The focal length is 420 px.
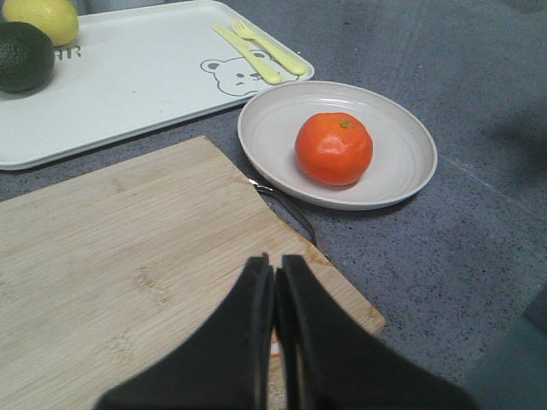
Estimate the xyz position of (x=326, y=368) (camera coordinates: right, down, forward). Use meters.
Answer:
(0.008, 0.029, 0.066)

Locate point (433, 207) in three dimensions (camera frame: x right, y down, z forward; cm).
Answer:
(14.9, 2.0, 39.2)

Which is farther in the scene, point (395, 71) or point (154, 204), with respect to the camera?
point (395, 71)

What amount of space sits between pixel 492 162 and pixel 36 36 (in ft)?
1.61

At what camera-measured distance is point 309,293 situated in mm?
96

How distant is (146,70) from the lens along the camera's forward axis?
0.51 meters

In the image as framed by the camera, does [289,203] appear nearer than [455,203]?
Yes

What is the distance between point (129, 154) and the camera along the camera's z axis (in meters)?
0.40

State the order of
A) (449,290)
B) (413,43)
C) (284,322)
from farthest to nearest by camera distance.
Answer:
1. (413,43)
2. (449,290)
3. (284,322)

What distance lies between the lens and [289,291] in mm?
101

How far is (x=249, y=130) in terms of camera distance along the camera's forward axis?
428 millimetres

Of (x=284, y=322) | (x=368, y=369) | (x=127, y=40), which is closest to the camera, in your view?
(x=368, y=369)

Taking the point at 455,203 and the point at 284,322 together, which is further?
the point at 455,203

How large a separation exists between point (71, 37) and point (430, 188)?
446 mm

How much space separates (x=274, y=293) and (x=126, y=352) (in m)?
0.17

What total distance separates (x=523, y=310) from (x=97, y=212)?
33.1cm

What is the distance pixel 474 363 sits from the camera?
28.4 cm

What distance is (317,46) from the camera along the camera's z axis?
0.62 m

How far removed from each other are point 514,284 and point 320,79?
32.9 centimetres

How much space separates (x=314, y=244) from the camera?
0.34 meters

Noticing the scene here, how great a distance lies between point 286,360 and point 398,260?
0.26 meters

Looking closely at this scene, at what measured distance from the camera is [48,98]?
0.44 metres

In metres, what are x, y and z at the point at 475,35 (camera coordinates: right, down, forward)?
(0.339, -0.254, 0.712)
